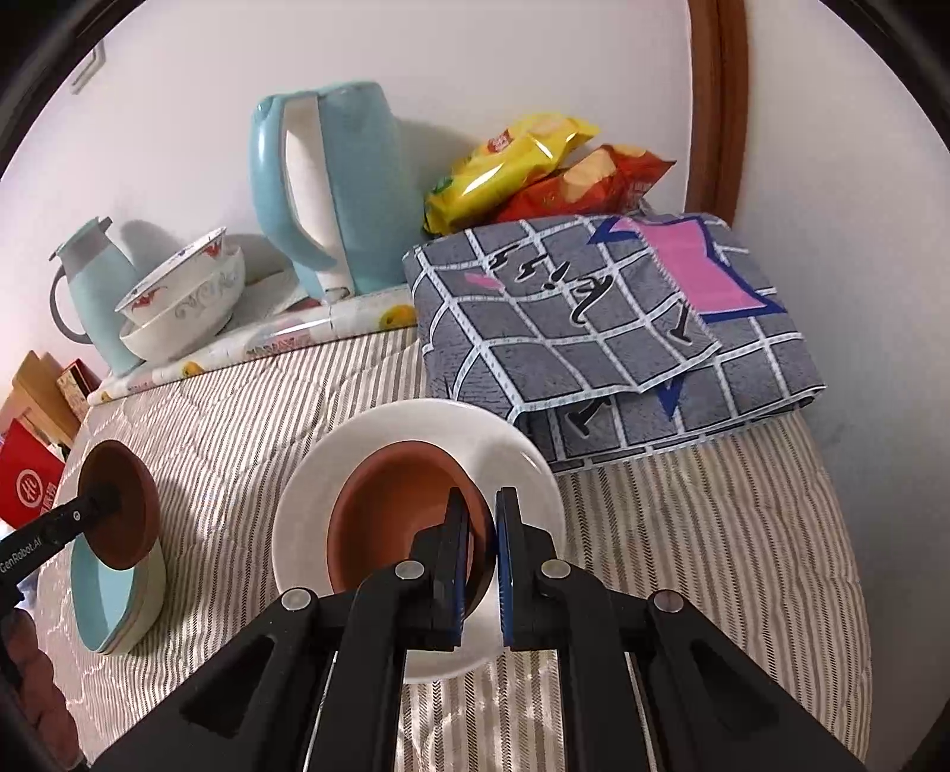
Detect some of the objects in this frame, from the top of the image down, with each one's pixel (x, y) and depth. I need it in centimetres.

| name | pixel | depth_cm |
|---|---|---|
| yellow snack bag | [533, 146] | 26.5 |
| red snack bag | [611, 179] | 22.0 |
| light blue pitcher | [333, 190] | 24.0 |
| white floral bowl | [184, 326] | 28.3 |
| gray checkered cloth | [591, 348] | 20.2 |
| white plate | [494, 454] | 16.1 |

